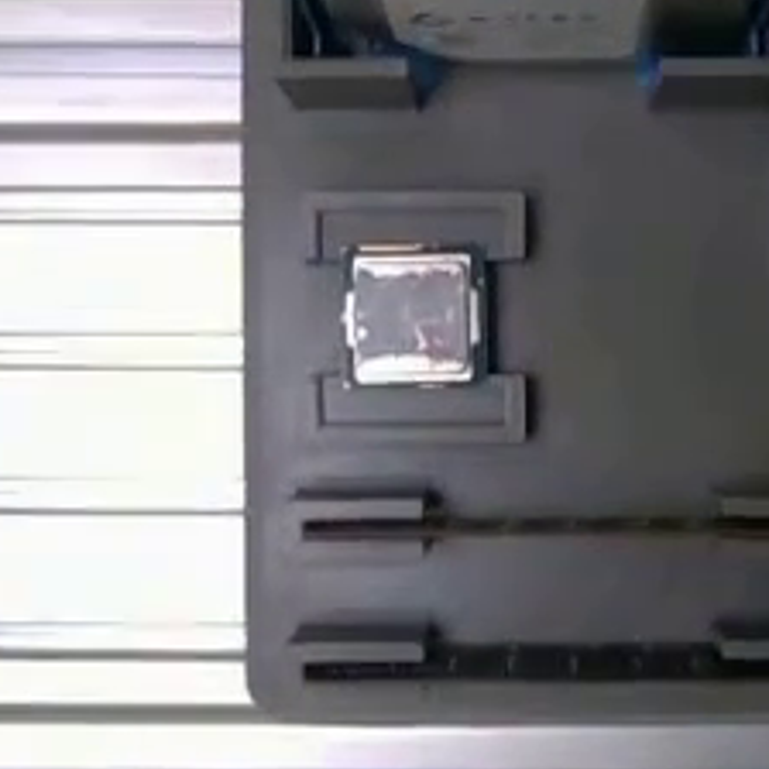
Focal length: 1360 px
Considering only the image's vertical axis, to reach the grey holder tray near (629,300), which way does the ram need to move?
A) down
B) up
Answer: B
Select right or left: where is the square processor chip relative to the ram in the photo?
A) right
B) left
Answer: B
For a robot that picked up the grey holder tray near (629,300), which way would it carry it to reach the square processor chip, left or right in the frame?
A) left
B) right
Answer: A
Is the width of the square processor chip greater than 0.02 metres?
A) No
B) Yes
Answer: B
To head to the ram, should the square processor chip move down or up in the image?
A) up
B) down
Answer: B
